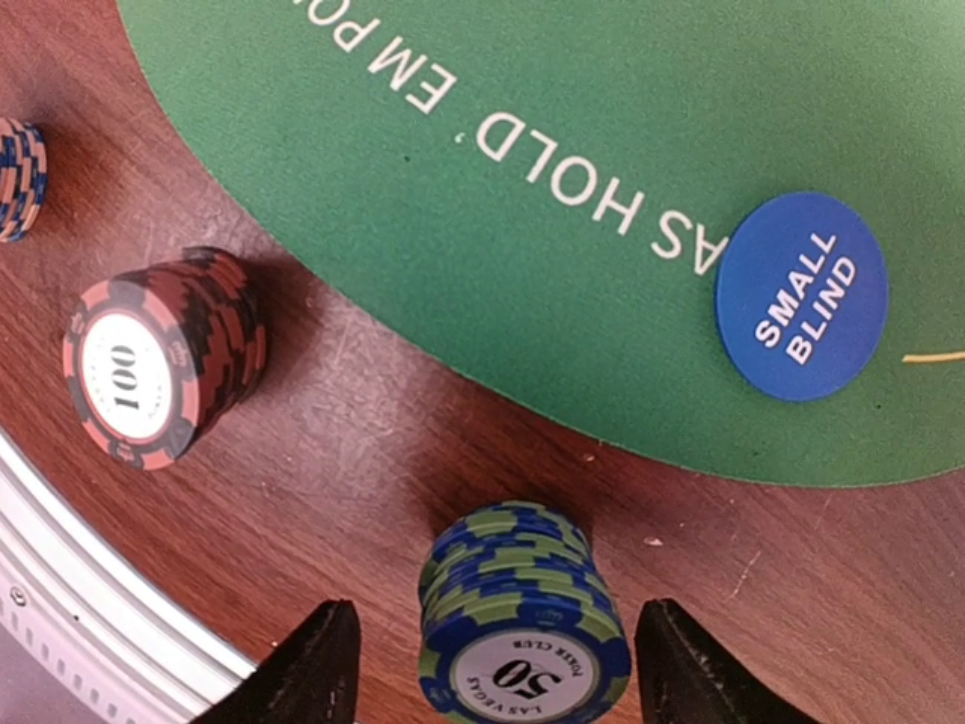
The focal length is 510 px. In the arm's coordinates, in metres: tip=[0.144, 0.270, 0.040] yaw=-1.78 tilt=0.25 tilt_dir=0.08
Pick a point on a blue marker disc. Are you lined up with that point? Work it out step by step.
Blue marker disc: at (802, 278)
Where the gripper would land: (498, 632)
Offset right in the picture ≈ 0.069 m
Offset up in the picture ≈ 0.069 m
Picture right, in the arm's axes = (cos(yaw), sin(yaw)) = (cos(-1.78), sin(-1.78)) = (-0.208, -0.978)
Picture up, in the arm's axes = (-sin(yaw), cos(yaw)) = (0.978, -0.208)
Move = offset right × picture right + offset up × picture up = 0.069 × (-0.208, -0.978) + 0.069 × (0.978, -0.208) = (0.053, -0.082) m
New position = tip + move = (0.144, 0.270) + (0.053, -0.082) = (0.197, 0.188) m
Length of the move = √(0.053² + (-0.082)²) = 0.098 m
Lined up (within 0.02 m)? 0.098 ≥ 0.02, so no
